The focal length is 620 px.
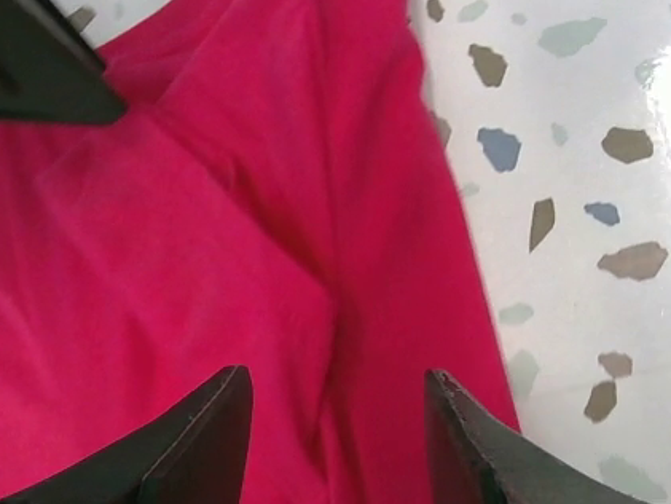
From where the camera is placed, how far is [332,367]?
0.22 metres

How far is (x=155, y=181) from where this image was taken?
0.829 feet

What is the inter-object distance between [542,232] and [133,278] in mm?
155

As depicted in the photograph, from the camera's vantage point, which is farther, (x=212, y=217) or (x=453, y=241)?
(x=212, y=217)

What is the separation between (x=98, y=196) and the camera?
0.828ft

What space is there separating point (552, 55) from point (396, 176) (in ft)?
0.23

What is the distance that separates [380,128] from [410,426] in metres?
0.11

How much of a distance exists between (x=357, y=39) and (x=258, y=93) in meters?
0.04

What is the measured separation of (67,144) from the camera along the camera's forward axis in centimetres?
26.7

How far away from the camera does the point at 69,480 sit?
83 millimetres

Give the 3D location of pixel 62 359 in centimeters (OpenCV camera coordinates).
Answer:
(-11.0, 4.4, 25.4)

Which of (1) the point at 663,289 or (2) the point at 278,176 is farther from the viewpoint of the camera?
(2) the point at 278,176

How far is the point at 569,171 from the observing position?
0.21 meters

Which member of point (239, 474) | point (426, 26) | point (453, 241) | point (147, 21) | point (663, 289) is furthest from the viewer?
point (147, 21)

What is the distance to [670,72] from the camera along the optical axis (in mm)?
201

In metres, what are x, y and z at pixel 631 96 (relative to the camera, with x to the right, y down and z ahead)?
(0.099, -0.052, 0.204)

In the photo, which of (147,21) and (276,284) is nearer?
(276,284)

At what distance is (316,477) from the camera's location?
8.42 inches

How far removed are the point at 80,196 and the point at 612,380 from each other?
0.689ft

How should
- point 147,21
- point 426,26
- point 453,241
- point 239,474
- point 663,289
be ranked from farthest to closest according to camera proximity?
point 147,21, point 426,26, point 453,241, point 663,289, point 239,474

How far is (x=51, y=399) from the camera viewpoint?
10.01 inches

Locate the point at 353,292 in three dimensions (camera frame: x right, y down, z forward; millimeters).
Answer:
(6, 15, 223)
